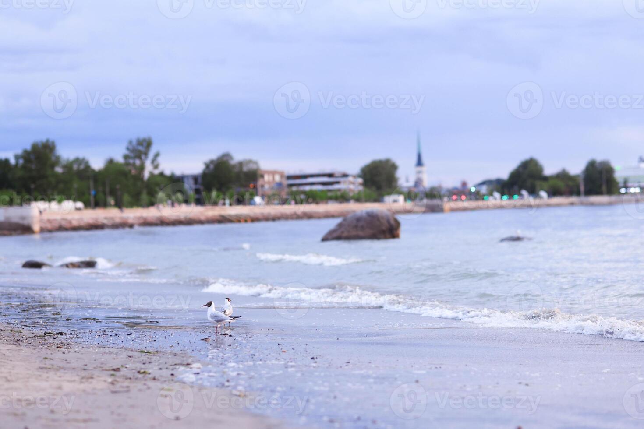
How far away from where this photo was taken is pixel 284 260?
2647 centimetres

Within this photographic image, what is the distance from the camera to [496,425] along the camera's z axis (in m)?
5.38

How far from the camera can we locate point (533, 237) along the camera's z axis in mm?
38844

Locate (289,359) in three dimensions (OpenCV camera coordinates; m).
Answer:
(-0.38, 1.72, 7.83)

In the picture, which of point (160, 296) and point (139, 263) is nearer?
point (160, 296)

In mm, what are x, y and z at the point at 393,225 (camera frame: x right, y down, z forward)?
(4021, 606, 37281)

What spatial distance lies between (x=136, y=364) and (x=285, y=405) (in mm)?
2426

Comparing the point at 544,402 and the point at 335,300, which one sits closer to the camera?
the point at 544,402

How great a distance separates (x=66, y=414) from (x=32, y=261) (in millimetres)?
22283

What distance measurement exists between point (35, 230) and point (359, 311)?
66.0m

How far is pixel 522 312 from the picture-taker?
11.6 m

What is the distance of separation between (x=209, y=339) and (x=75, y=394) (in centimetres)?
356

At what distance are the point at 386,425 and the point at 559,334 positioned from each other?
5.36 metres

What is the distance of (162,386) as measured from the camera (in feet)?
20.9

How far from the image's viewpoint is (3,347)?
826 cm

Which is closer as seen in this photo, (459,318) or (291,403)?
(291,403)

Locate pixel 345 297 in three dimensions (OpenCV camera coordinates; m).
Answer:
(0.54, 1.89, 14.98)

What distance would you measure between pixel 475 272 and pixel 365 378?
39.9 feet

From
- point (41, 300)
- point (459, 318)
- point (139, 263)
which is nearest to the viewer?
point (459, 318)

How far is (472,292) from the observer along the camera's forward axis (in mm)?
14914

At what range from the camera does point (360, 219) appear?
36656 millimetres

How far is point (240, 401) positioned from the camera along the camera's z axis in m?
5.91

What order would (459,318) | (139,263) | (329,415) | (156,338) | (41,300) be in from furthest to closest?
(139,263)
(41,300)
(459,318)
(156,338)
(329,415)
